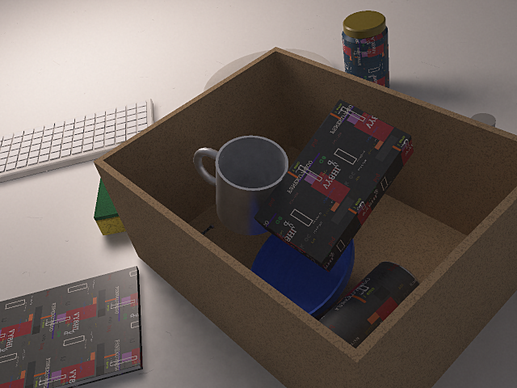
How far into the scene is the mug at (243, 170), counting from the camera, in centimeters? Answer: The camera is 72.1 centimeters from the mug at (243, 170).
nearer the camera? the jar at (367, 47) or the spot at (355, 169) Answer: The spot at (355, 169) is closer to the camera.
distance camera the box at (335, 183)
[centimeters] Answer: Approximately 61.7 centimeters.
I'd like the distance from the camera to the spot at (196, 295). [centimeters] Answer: Estimated at 67.7 centimeters.
